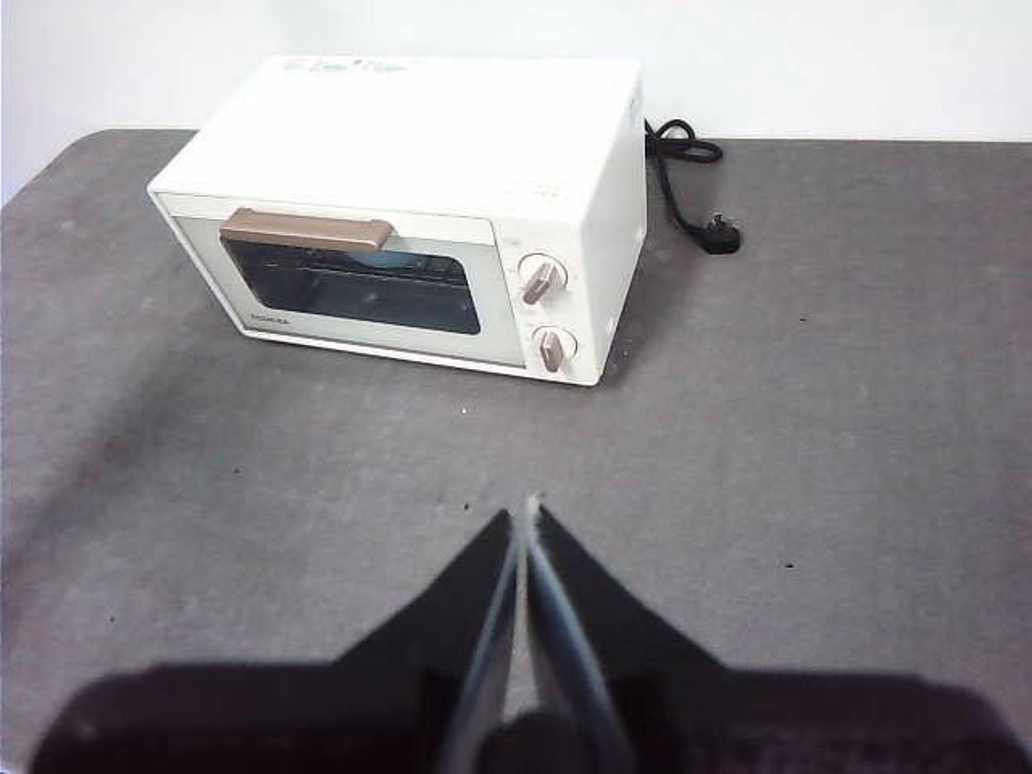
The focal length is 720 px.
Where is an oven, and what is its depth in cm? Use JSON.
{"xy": [411, 210], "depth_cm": 51.3}
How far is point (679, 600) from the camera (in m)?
0.516
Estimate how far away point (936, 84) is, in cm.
74.8
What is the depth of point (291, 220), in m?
0.547
